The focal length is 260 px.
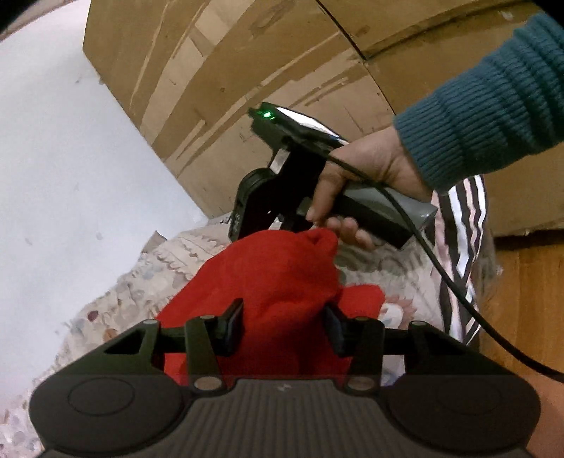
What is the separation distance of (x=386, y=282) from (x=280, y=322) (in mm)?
123

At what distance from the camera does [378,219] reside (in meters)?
0.190

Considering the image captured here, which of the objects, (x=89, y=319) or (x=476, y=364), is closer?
(x=476, y=364)

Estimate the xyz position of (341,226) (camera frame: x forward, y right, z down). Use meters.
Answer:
(0.212, 0.046, -0.016)

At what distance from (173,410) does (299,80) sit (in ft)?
2.697

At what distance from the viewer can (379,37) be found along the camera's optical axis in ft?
1.500

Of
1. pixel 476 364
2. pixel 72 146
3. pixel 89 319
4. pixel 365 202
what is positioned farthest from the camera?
pixel 72 146

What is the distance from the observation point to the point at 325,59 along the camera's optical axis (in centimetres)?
58.1

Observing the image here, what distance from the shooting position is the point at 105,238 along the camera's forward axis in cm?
124.2

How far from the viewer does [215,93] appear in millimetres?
869

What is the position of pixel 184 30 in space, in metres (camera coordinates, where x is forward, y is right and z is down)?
(0.682, -0.383, -0.811)

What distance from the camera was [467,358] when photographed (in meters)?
0.060

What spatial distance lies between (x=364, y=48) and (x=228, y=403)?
2.388 feet

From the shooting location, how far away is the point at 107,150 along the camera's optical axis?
1.249 meters

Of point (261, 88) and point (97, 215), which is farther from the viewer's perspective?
point (97, 215)

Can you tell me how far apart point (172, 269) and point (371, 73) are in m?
0.720

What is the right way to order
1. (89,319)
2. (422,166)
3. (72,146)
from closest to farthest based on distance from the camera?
(422,166) → (89,319) → (72,146)

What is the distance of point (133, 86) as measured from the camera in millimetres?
1076

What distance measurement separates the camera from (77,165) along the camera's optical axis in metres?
1.129

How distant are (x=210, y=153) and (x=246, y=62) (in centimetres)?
54.6

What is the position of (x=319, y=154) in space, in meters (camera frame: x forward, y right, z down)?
(0.198, 0.027, -0.071)

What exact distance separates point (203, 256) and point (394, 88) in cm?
63.8

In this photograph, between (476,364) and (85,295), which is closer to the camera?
(476,364)
